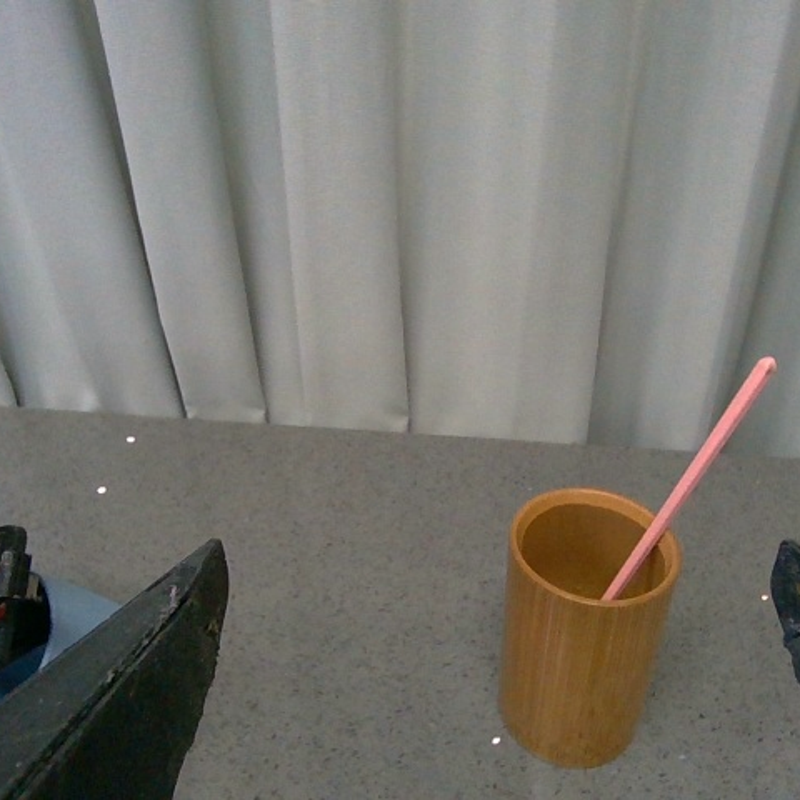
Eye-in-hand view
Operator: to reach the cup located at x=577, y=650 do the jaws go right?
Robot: Yes
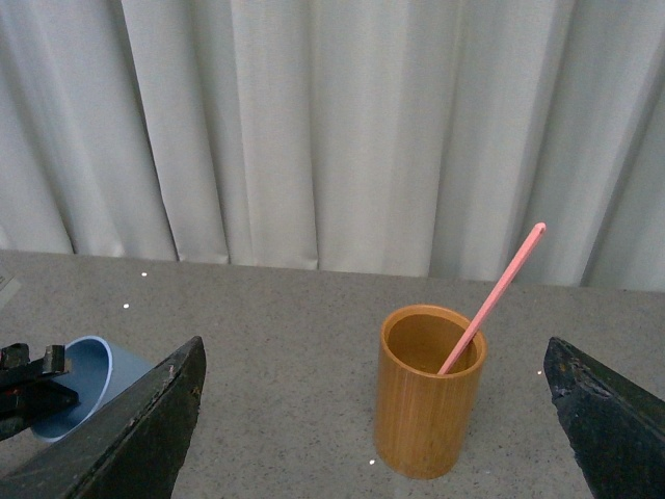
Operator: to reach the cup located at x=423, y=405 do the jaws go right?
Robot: Yes
